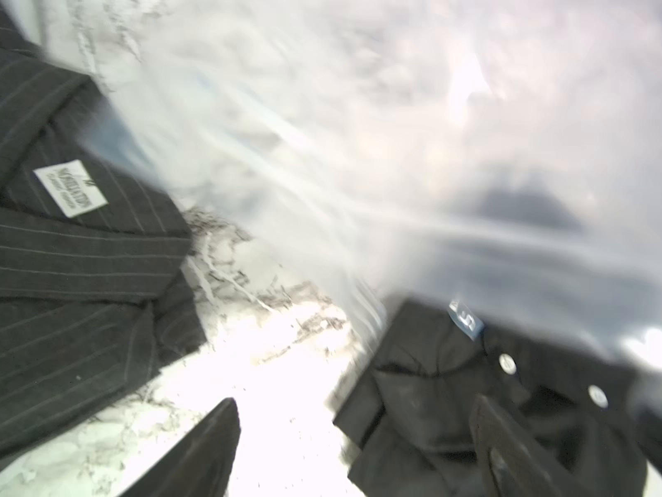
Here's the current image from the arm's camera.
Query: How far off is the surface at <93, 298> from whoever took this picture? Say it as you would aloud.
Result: eighteen centimetres
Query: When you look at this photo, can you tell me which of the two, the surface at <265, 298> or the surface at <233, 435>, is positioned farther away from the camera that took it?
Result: the surface at <265, 298>
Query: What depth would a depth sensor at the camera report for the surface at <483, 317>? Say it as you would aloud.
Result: twenty-four centimetres
